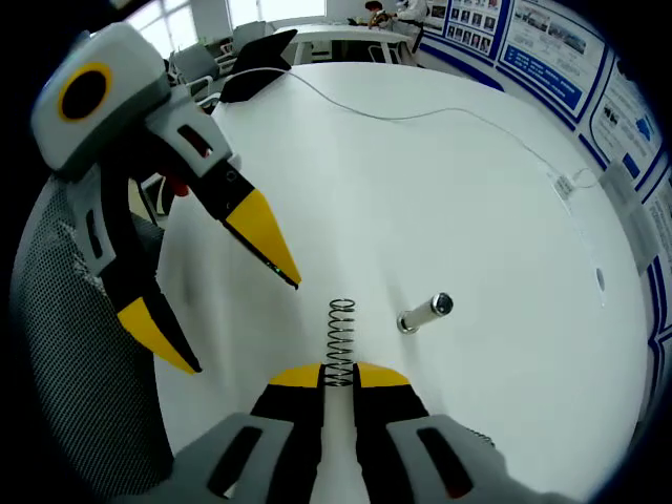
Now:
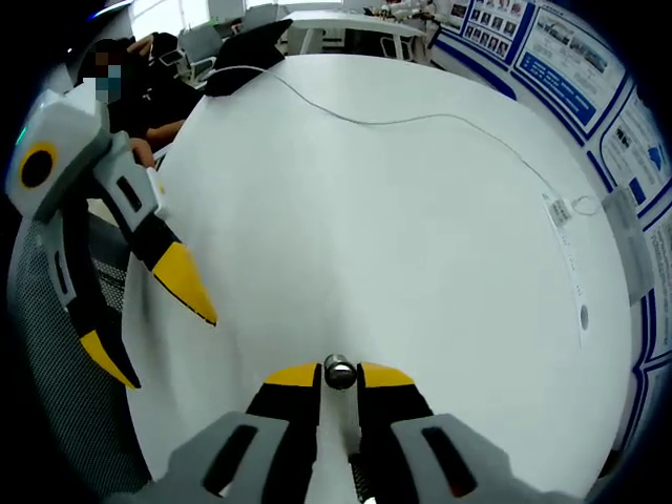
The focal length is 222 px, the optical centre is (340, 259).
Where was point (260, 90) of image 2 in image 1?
[279, 93]
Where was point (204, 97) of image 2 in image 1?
[219, 104]
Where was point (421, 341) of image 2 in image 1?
[473, 299]
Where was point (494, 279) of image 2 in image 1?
[520, 243]
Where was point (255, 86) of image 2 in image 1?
[274, 89]
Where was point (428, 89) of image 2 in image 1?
[430, 88]
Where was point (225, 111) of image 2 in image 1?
[245, 114]
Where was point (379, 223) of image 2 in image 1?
[417, 198]
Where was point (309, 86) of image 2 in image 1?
[323, 89]
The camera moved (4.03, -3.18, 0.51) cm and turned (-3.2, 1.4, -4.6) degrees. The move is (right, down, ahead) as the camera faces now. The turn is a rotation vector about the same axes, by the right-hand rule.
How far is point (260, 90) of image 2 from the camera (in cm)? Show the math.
Match in image 1: (279, 93)
Lens distortion: too large to triangulate
Estimated depth: about 28.5 cm
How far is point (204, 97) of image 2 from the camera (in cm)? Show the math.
Match in image 1: (219, 104)
Lens distortion: too large to triangulate
Estimated depth: about 28.7 cm
